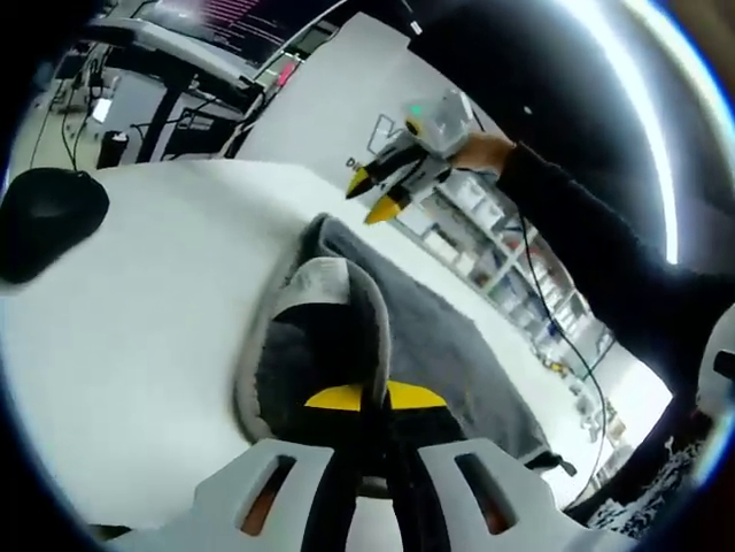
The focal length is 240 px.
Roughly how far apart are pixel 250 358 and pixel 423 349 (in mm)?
171

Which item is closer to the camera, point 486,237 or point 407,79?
point 407,79

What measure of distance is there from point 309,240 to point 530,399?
0.450 metres

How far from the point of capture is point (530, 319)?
3.082m

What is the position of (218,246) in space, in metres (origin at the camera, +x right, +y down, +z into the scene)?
(-0.110, -0.021, 0.150)

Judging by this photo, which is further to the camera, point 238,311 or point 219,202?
point 219,202

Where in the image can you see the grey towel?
(459, 334)

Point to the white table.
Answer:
(138, 345)

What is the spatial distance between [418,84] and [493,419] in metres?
3.102

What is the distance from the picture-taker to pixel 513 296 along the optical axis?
289.0 centimetres

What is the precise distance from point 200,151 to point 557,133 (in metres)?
3.706

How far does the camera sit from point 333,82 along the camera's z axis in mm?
2033

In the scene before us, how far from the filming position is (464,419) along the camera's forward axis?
156 mm

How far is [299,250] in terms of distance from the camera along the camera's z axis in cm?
23.9

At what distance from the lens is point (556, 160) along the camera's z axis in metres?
2.128

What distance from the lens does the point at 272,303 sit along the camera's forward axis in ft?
0.468

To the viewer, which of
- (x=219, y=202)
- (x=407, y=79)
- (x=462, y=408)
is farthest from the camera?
(x=407, y=79)

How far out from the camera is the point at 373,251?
14.89 inches

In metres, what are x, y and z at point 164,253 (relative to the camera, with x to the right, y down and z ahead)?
(-0.122, -0.013, 0.104)
